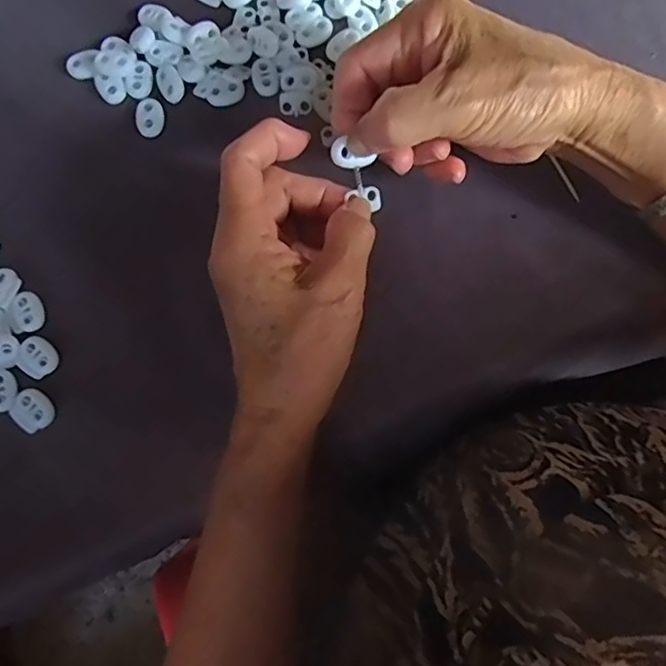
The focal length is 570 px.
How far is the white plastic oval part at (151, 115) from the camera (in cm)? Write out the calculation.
Edges: (149, 98), (149, 138)
Real span ≈ 2.3 cm
Span in pixels = 138 - 98 = 40 px
Distance from the camera = focal length * real span / span in pixels = 570 * 2.3 / 40 = 32.8 cm
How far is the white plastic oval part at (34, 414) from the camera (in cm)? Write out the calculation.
Edges: (17, 393), (49, 425)
Real span ≈ 2.4 cm
Span in pixels = sqrt((49 - 17)^2 + (425 - 393)^2) = 45 px
Distance from the camera = focal length * real span / span in pixels = 570 * 2.4 / 45 = 30.4 cm
